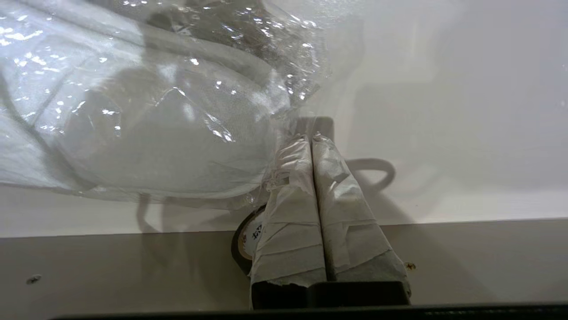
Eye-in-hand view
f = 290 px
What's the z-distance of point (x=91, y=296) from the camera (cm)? 19.1 cm
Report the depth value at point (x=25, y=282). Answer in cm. 19.6 cm
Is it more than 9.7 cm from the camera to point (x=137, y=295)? yes
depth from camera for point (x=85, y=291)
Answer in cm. 19.3 cm
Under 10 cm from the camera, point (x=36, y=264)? no
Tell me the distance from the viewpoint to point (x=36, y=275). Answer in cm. 20.0 cm
